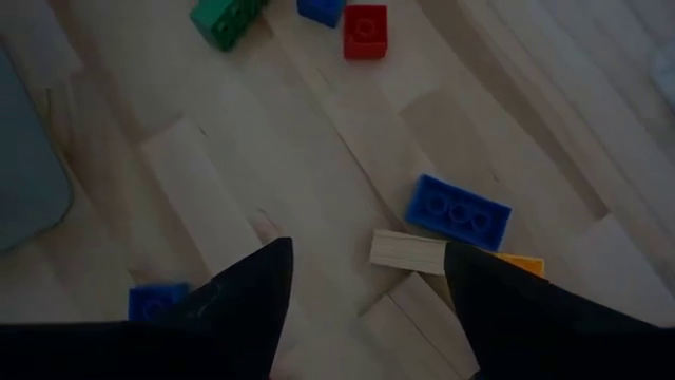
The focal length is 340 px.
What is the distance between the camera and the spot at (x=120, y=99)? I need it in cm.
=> It's about 26.4 centimeters away.
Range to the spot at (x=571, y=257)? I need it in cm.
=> Roughly 25.1 centimeters from the viewpoint.
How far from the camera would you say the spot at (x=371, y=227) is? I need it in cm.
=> I'd estimate 25.3 centimeters.
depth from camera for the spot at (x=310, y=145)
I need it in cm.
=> About 26.1 centimeters from the camera.
